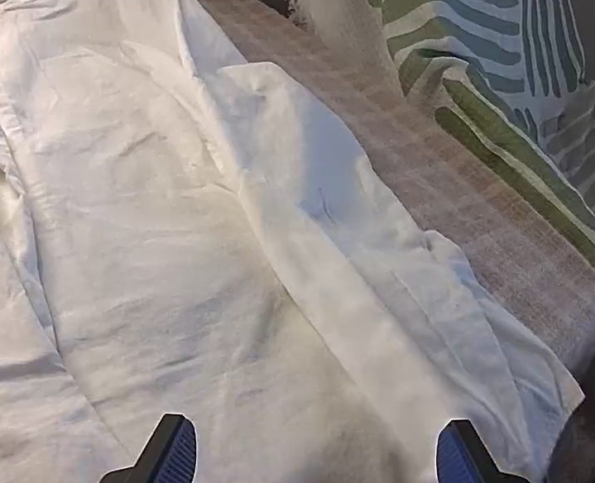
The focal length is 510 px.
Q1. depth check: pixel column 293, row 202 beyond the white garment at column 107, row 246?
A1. Yes.

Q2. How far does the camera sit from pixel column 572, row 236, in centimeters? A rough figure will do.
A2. Approx. 44 cm.

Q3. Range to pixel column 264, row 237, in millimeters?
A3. Approx. 263 mm.

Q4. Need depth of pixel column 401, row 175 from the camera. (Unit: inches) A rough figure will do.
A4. Approx. 15 in.

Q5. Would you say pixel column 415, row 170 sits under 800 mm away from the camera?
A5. Yes.

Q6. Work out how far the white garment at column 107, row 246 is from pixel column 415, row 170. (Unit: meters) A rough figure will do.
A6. Approx. 0.26 m.

